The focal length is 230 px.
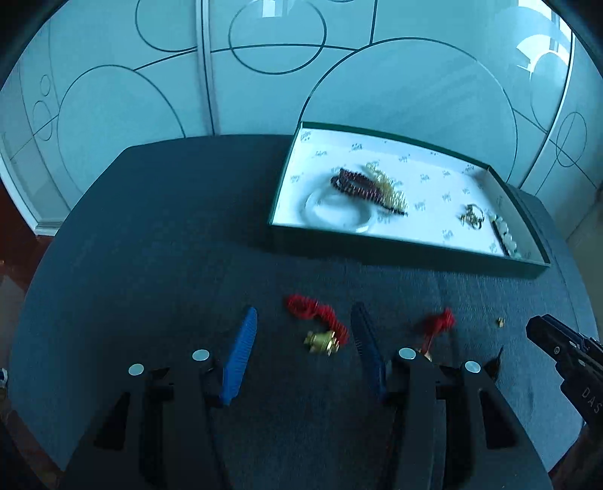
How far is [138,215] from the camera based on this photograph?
0.217m

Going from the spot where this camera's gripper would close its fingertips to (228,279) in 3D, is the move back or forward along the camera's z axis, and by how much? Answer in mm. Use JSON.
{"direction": "forward", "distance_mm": 45}

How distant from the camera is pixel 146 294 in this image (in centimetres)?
16.1

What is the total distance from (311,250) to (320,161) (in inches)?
6.14

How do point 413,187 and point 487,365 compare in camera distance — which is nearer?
point 487,365

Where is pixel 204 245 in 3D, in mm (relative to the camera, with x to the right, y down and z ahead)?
(-89, -6, 195)

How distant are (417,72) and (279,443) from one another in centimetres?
47.6

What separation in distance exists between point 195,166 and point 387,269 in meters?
0.272

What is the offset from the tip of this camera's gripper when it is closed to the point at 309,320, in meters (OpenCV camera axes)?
(0.004, 0.014, 0.028)

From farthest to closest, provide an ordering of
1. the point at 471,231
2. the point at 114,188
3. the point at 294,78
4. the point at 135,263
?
the point at 294,78, the point at 114,188, the point at 471,231, the point at 135,263

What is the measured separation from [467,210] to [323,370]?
0.266 metres

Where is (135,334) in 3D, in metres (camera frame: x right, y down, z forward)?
(-0.134, 0.066, 0.139)

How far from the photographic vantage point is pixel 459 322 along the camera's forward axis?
158 mm

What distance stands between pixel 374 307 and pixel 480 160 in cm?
44.0

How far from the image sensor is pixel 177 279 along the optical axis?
172 millimetres

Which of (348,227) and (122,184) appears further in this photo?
(122,184)

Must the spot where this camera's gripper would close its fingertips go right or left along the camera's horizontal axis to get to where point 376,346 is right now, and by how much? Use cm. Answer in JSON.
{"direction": "right", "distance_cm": 2.8}

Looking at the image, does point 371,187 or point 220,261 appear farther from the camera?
point 371,187

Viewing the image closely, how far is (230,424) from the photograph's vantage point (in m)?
0.111

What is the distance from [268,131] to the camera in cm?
37.2

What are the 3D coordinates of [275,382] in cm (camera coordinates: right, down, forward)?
(-1.9, 8.4, 13.1)

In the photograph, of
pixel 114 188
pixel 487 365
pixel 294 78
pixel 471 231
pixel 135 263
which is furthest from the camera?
pixel 294 78

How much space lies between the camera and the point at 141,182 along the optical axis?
257 mm

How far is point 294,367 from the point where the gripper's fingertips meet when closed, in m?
0.042

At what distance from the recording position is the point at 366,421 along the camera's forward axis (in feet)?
0.379

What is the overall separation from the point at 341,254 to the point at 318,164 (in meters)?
0.148

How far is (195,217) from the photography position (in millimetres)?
216
